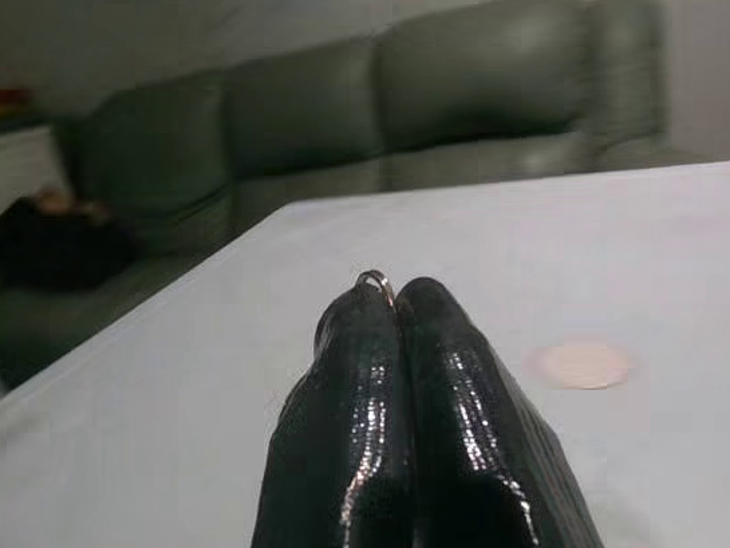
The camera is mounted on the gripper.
Estimate the distance between the camera and the surface at (359, 304). I need it in mm. Roughly is fine. Number only. -> 83
Q: distance between the surface at (435, 298) and the surface at (571, 334), in mm? Roughly is fine. Number only. -> 250
The surface at (595, 350) from the surface at (359, 304), distance, in mm? Roughly is fine. Number only. -> 247
which is deeper the surface at (85, 369) or the surface at (448, 354) -> surface at (85, 369)
How much is the distance from the surface at (85, 369) to the surface at (106, 342), in mm? Roughly is fine. Number only. -> 41
